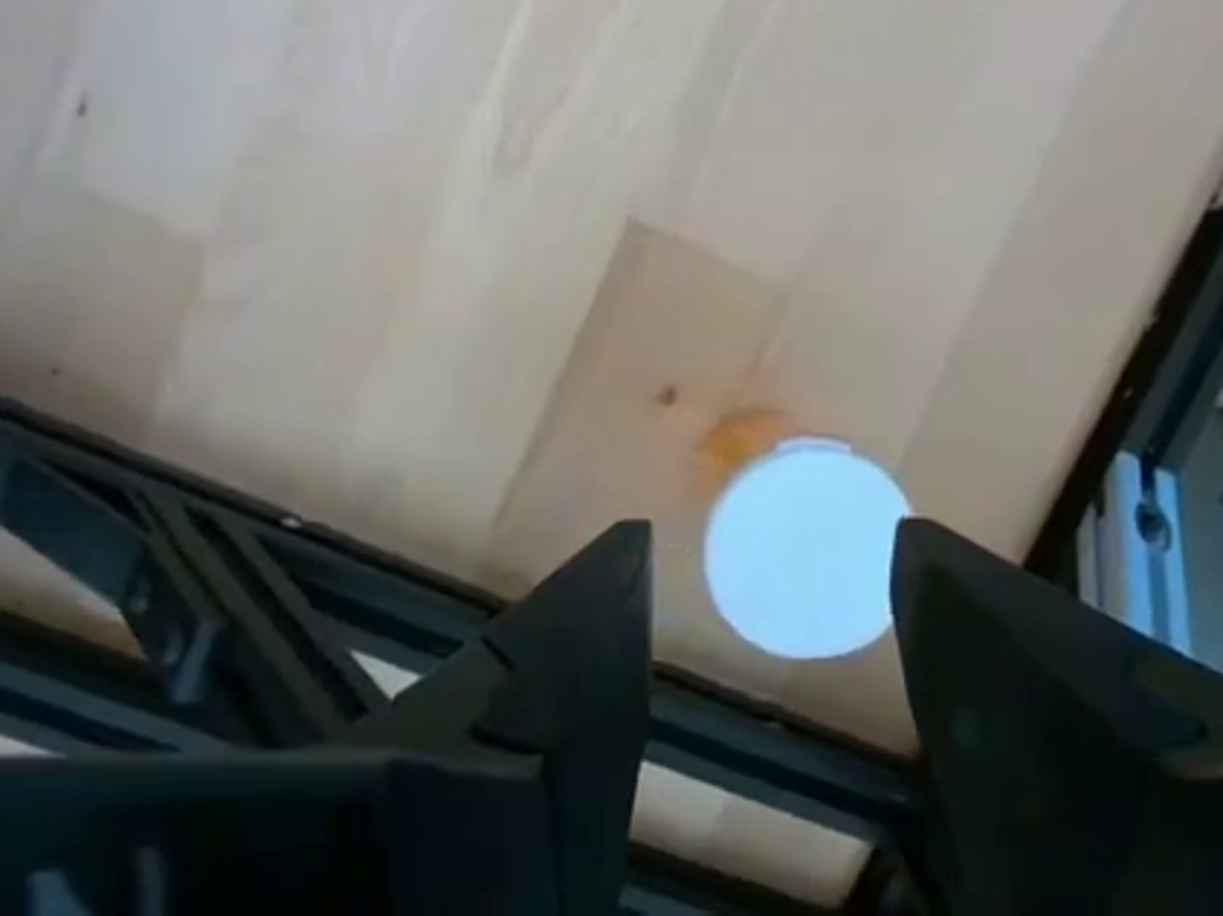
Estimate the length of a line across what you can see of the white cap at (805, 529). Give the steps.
Physical size ≈ 4.7 cm
Edges: (785, 657), (821, 439)
Size in pixels = sqrt((821 - 785)^2 + (657 - 439)^2) = 221 px
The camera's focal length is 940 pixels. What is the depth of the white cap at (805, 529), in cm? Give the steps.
Distance from the camera = focal length * physical size / size in pixels = 940 * 4.7 / 221 = 20.0 cm
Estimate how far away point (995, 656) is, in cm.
7.4
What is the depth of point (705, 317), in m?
0.25
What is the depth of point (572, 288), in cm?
24.8
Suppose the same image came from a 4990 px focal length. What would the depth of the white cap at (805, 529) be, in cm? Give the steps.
Distance from the camera = focal length * physical size / size in pixels = 4990 * 4.7 / 221 = 106.1 cm
